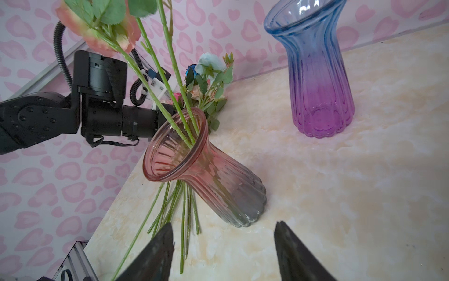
- Are my finger tips less than 20 cm off from the pink vase located at (x=228, y=186)? True or false?
- True
- What is the depth gap between the gripper fingertips and the thick green stem located at (x=187, y=129), along the approach direction only? Reply in plain English.
- Approximately 13.4 cm.
- wrist cam: the thick green stem located at (x=187, y=129) above or below the jaws' center line, how far
Reply in plain English.
- You need 0.6 cm up.
- Estimate the left/right move needed to align the gripper with the thick green stem located at (x=187, y=129). Reply in plain English.
- 4.5 cm to the left to line up with the thick green stem located at (x=187, y=129).
